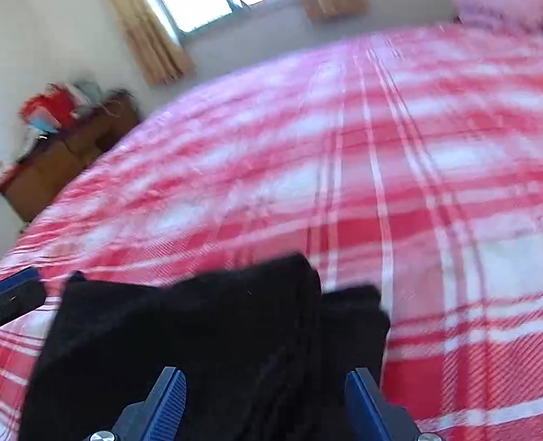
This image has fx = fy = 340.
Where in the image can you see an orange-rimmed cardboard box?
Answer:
Not visible
Which one is more in the foreground, point column 426, row 181 or the wooden dresser at column 64, row 161?
Answer:
Point column 426, row 181
From the camera, how far is point column 465, row 83?
Answer:
About 44.6 cm
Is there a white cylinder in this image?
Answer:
No
Work out which of point column 188, row 118 and point column 353, row 380 is closer to the camera.
Answer:
Point column 353, row 380
Locate a bed and estimate the distance from the camera (cm).
Answer:
column 505, row 215, 18.3 cm
